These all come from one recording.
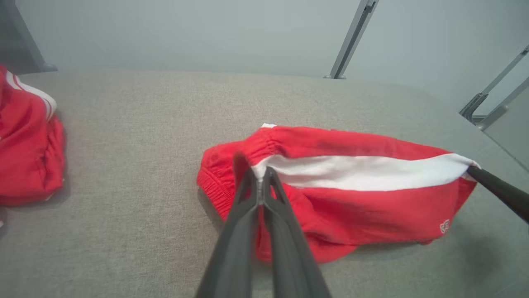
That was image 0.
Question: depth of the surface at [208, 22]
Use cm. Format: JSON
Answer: {"estimate_cm": 58}

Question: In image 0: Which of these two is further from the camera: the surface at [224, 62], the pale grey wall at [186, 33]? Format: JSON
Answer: {"estimate": "surface at [224, 62]"}

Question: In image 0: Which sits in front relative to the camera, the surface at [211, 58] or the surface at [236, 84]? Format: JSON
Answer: {"estimate": "surface at [236, 84]"}

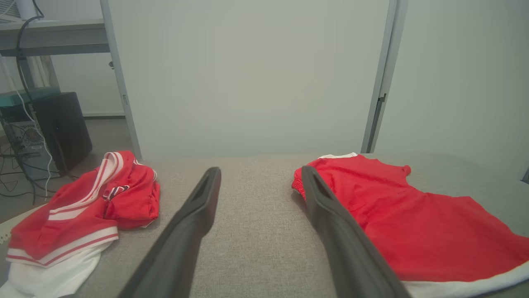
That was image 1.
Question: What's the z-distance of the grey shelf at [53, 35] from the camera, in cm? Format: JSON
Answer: {"estimate_cm": 67}

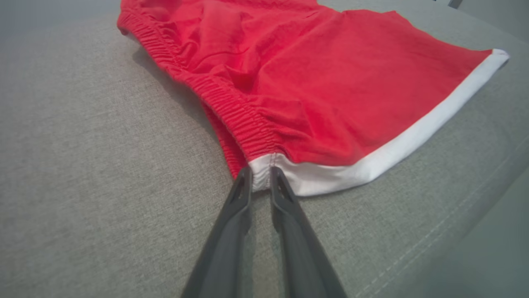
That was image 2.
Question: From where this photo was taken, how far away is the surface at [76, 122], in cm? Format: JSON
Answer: {"estimate_cm": 13}

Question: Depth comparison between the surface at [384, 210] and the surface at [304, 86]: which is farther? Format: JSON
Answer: {"estimate": "surface at [304, 86]"}

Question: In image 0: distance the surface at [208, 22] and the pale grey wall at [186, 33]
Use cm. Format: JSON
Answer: {"estimate_cm": 7}

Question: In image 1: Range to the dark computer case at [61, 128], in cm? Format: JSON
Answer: {"estimate_cm": 121}

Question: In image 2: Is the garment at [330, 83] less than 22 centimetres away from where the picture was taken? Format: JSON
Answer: {"estimate": true}

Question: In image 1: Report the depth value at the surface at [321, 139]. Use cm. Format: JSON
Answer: {"estimate_cm": 86}

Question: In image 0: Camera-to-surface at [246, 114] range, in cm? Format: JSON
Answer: {"estimate_cm": 32}

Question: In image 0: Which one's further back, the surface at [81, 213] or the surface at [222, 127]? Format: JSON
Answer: {"estimate": "surface at [222, 127]"}

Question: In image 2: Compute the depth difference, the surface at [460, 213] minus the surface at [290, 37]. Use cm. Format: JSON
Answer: {"estimate_cm": -5}

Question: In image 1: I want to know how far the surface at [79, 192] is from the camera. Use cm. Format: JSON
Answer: {"estimate_cm": 30}

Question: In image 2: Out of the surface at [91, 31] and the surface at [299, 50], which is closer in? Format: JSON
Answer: {"estimate": "surface at [299, 50]"}

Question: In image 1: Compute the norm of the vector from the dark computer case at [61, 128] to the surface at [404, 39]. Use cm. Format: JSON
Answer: {"estimate_cm": 184}

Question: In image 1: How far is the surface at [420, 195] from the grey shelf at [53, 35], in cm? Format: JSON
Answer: {"estimate_cm": 118}

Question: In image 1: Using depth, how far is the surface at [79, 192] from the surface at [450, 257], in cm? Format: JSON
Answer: {"estimate_cm": 52}

